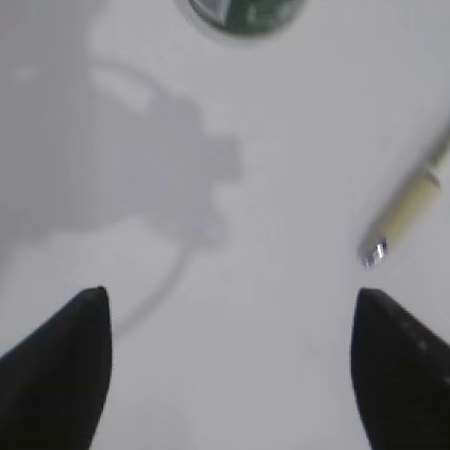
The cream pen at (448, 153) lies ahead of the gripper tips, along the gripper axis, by 144 millimetres.
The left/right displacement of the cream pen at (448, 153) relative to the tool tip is 107 millimetres right.
